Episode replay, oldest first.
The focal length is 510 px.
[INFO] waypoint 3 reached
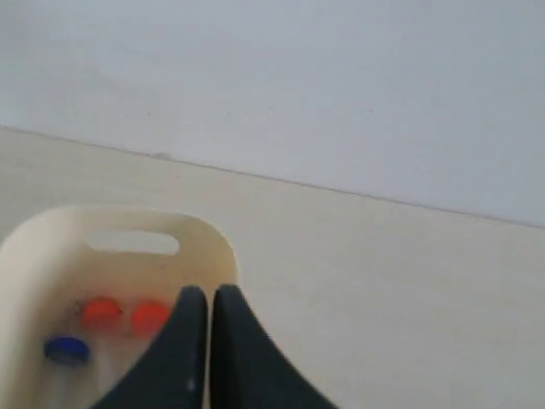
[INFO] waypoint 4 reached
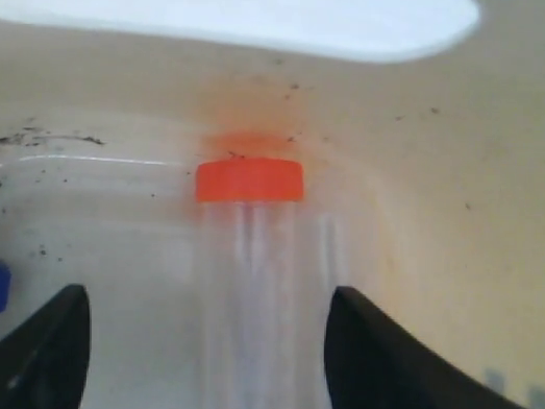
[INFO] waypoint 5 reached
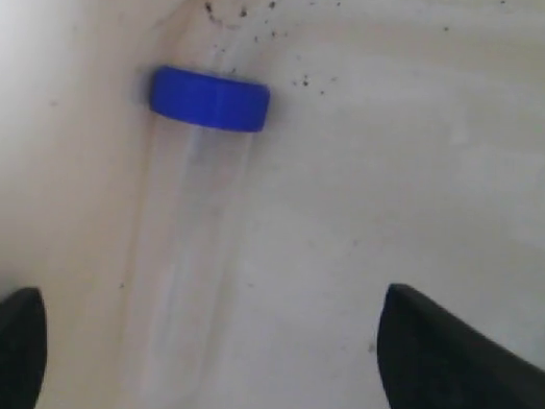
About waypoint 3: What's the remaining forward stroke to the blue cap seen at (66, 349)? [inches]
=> 10.7 inches forward.
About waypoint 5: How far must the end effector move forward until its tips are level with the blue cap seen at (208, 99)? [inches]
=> Around 1.2 inches forward.
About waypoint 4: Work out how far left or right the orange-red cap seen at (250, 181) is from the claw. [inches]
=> Probably 0.4 inches to the right.
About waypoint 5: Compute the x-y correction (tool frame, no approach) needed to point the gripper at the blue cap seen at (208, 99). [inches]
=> Shift it 0.0 inches to the left and 1.8 inches up.
